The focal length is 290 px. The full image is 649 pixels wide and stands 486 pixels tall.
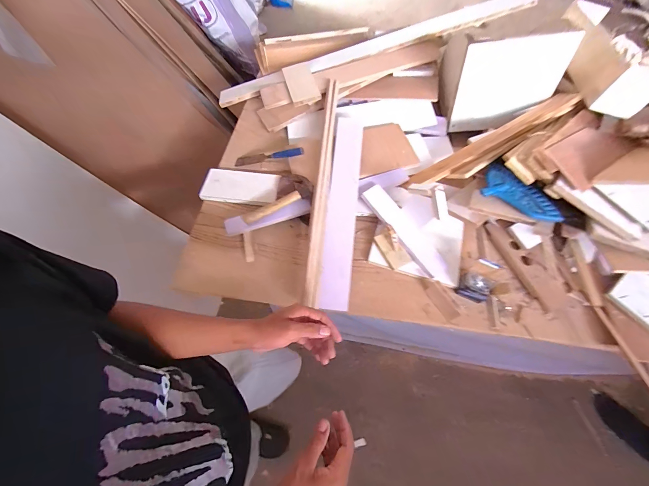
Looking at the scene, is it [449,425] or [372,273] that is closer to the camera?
[372,273]

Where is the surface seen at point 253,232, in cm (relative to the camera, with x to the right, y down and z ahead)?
(-20.4, -3.1, 82.6)

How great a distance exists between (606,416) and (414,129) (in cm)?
147.8

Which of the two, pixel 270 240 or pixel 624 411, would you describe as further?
pixel 624 411

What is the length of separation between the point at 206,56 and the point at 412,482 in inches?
97.54

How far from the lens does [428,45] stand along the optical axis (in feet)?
3.314

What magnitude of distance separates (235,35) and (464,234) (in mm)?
1926

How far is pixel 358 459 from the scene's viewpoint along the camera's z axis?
4.192 ft

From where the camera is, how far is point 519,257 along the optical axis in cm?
80.0

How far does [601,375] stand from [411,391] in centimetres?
85.3

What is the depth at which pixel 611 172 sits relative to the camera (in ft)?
2.221

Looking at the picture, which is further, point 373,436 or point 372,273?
point 373,436

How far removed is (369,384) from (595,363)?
0.981m

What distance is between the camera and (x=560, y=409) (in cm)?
126.2

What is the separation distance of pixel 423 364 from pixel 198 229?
46.31 inches

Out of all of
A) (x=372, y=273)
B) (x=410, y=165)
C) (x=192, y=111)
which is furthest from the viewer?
(x=192, y=111)

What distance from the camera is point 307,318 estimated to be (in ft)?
1.543

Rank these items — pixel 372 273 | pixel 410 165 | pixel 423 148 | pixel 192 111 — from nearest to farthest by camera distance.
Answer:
pixel 372 273
pixel 410 165
pixel 423 148
pixel 192 111

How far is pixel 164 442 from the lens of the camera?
1.052ft

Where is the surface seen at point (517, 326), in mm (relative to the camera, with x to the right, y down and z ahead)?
(497, 215, 734)

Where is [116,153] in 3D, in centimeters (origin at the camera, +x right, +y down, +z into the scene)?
(-90.1, -38.8, 125.2)

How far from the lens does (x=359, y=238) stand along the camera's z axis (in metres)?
0.844

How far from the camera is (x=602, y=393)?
126.3 centimetres
